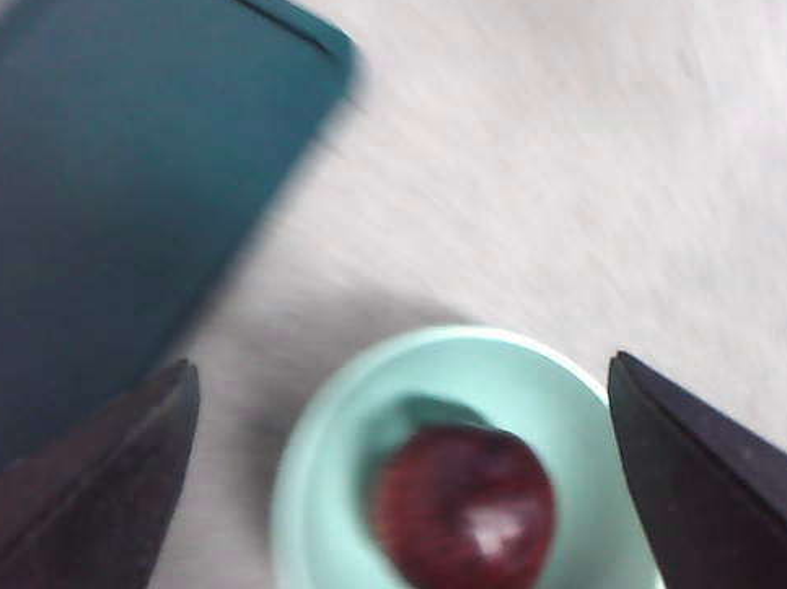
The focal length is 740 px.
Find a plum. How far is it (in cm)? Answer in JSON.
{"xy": [463, 510], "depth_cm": 23.1}
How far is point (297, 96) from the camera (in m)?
0.348
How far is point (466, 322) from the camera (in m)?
0.316
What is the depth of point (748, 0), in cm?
39.6
